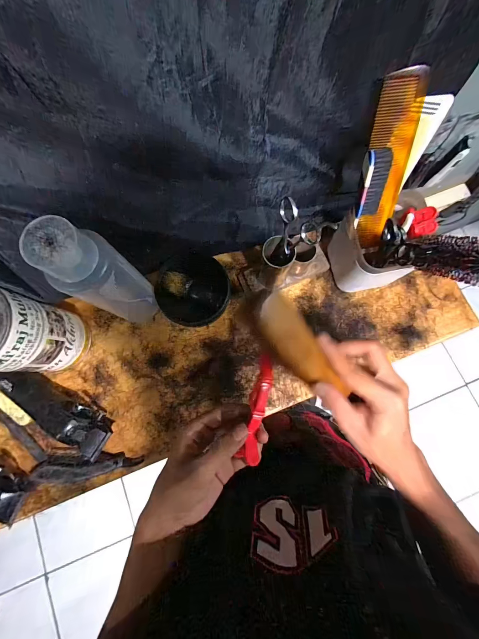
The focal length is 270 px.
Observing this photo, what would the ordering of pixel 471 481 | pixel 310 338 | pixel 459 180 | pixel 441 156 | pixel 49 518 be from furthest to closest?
1. pixel 471 481
2. pixel 49 518
3. pixel 459 180
4. pixel 441 156
5. pixel 310 338

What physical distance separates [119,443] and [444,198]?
99.0 centimetres

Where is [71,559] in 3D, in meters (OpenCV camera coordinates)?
(-0.728, 1.043, 1.182)

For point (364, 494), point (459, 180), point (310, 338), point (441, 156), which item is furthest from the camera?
point (459, 180)

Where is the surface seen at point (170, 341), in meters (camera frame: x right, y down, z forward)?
(-0.099, 0.031, 0.392)

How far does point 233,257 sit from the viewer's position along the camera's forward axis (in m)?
0.416

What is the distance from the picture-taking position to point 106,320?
39.8 cm

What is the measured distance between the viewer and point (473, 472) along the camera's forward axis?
130.3cm

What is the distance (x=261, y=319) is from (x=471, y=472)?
67.50 inches

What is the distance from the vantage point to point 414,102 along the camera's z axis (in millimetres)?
243

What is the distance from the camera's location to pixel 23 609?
1.117 meters

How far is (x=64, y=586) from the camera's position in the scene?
1.141m

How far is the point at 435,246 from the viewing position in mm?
251

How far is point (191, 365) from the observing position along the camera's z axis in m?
0.387

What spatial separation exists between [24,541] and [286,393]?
148.0 centimetres

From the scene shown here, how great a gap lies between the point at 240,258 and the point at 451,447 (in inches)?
63.10

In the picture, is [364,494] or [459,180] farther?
[459,180]

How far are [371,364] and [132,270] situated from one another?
0.933 feet

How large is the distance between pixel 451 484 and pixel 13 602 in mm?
2062

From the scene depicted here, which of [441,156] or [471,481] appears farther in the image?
[471,481]

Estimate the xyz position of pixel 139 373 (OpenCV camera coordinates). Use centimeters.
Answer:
(-14.1, 7.6, 38.3)

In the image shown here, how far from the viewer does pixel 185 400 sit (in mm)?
378

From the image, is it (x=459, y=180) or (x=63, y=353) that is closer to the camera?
(x=63, y=353)
